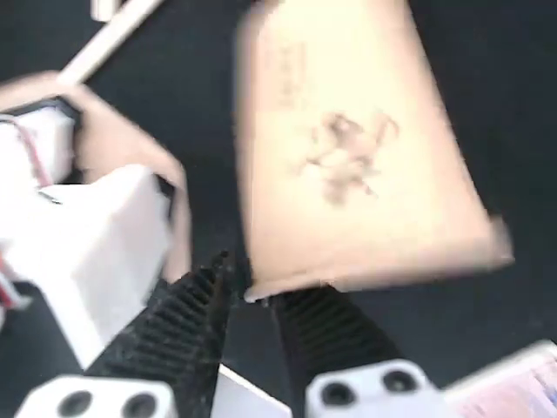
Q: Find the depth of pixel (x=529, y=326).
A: About 235 mm
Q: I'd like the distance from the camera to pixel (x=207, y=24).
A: About 164 mm
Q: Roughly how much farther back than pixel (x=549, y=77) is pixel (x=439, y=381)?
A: About 84 mm
